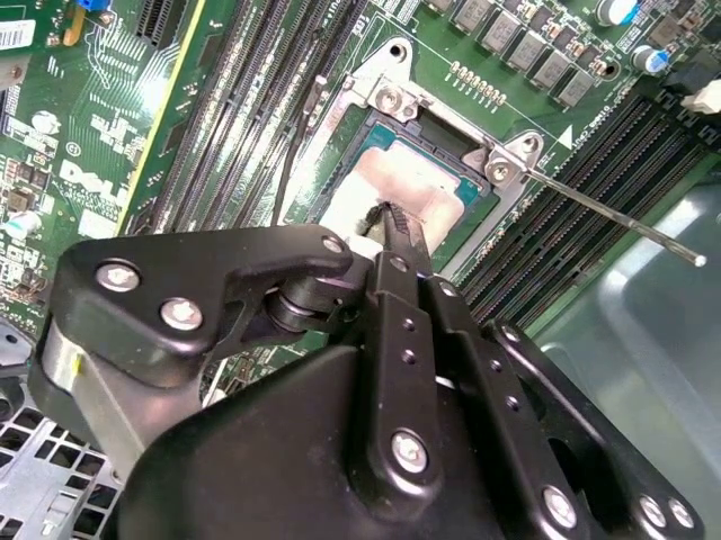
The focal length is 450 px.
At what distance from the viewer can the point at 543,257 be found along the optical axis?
18.3cm

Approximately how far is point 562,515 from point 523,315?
0.453 feet

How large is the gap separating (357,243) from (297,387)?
0.221ft

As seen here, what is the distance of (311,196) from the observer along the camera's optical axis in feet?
0.553

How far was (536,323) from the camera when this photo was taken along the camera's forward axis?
0.198m

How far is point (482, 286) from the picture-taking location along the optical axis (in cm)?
18.9

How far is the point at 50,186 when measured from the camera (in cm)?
17.0

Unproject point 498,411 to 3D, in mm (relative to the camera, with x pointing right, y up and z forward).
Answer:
(26, -27, 83)

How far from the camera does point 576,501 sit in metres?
0.071

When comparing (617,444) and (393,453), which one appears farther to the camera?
(617,444)

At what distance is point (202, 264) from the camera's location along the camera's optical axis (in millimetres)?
85

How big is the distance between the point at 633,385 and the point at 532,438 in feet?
0.324

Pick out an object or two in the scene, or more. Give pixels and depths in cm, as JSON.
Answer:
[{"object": "thin metal lever", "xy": [637, 227], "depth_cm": 11.1}, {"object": "cpu", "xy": [423, 186], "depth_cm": 15.6}]

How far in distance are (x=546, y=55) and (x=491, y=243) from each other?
0.231 feet

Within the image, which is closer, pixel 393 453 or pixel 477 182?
pixel 393 453

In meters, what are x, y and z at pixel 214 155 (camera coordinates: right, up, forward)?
(-0.052, 0.040, 0.160)

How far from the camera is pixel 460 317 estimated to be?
0.379ft

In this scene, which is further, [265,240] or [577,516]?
[265,240]
